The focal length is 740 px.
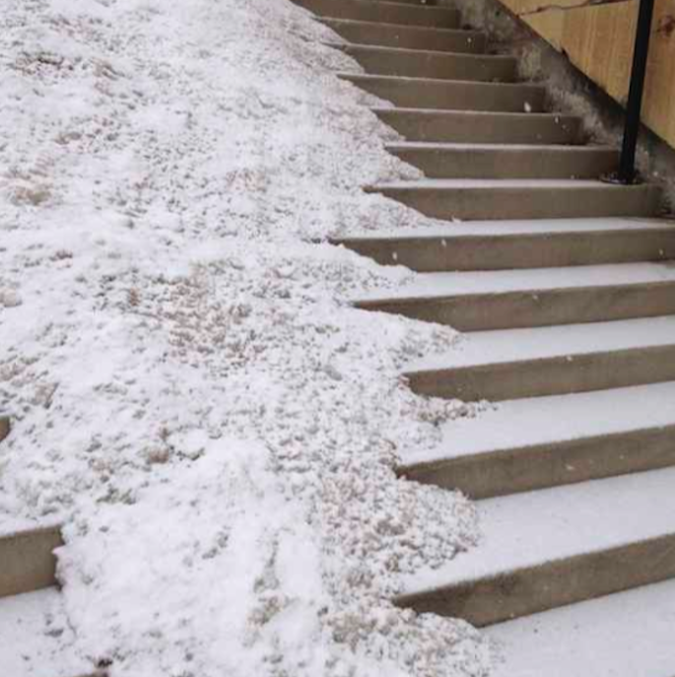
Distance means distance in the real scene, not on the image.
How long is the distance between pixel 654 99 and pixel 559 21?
100cm

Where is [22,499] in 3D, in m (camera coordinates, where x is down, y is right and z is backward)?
(0.42, -0.82, -1.90)

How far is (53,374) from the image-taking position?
2.08 m

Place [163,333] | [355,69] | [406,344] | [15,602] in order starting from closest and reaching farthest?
1. [15,602]
2. [163,333]
3. [406,344]
4. [355,69]

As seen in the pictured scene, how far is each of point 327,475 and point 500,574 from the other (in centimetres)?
55

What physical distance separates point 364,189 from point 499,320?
2.98ft

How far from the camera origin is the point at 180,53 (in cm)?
366

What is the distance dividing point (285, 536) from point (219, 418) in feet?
1.36

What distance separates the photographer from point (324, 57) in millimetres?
4333

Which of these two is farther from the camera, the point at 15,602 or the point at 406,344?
the point at 406,344

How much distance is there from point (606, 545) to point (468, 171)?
7.30 feet

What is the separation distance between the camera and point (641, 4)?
3.68 meters

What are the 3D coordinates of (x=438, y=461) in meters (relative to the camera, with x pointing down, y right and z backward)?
(0.38, 0.31, -2.31)

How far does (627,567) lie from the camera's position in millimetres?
2296

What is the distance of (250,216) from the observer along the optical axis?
2.95 meters

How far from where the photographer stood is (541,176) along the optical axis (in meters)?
4.05

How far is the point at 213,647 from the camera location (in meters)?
1.70

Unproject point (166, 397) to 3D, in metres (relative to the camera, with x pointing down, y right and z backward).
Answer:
(0.17, -0.49, -2.11)

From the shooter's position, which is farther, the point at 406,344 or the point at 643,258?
the point at 643,258

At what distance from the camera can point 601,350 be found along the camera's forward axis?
115 inches

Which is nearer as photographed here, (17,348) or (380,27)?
(17,348)

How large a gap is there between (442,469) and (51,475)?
115 centimetres

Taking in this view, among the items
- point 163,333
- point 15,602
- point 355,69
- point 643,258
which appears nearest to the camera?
point 15,602
